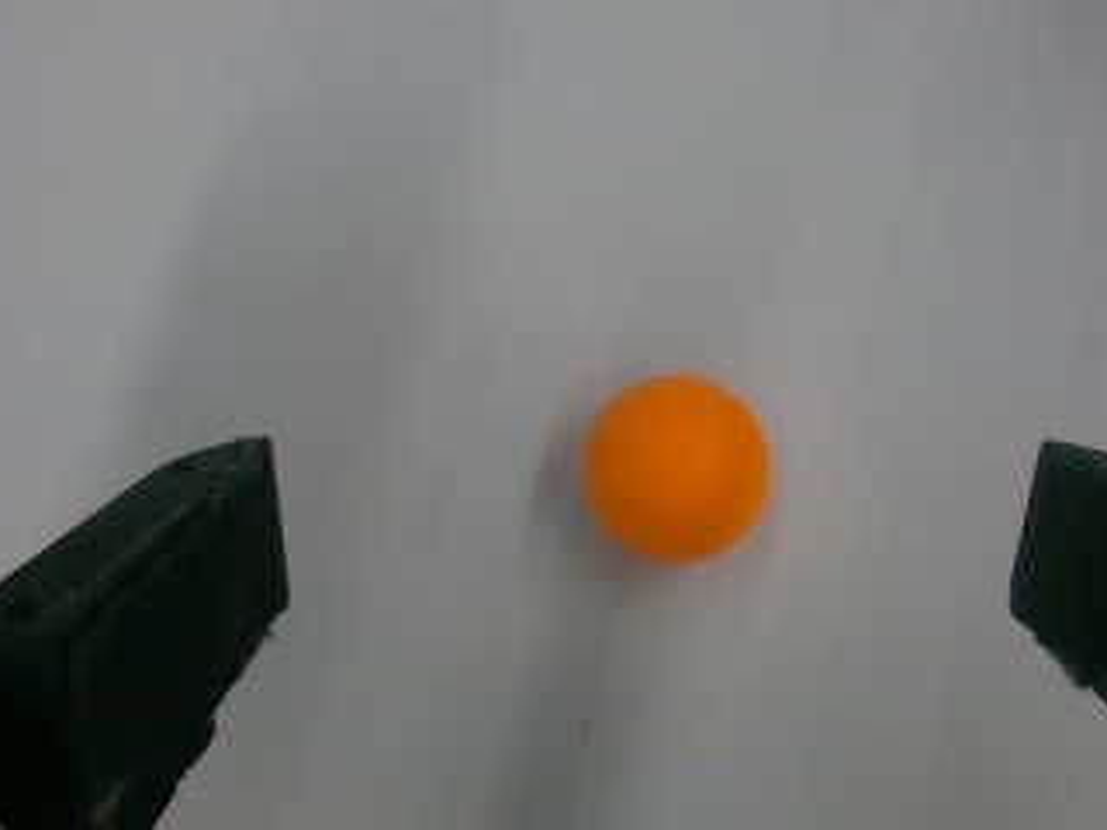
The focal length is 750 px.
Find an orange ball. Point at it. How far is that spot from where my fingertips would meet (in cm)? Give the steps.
Where the fingertips would meet: at (645, 464), depth ≈ 11.4 cm
Orange ball: at (676, 468), depth ≈ 15.0 cm
Ahead = object depth - fingertip depth = 15.0 - 11.4 = 3.6 cm
Right of the fingertips ≈ 0.9 cm
Down from the fingertips ≈ 0.3 cm
Total distance = √(ahead² + right² + down²) = √(3.6² + 0.9² + 0.3²) = 3.7 cm
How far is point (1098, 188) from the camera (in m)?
0.20
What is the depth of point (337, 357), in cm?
20.0
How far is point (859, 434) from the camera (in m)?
0.19
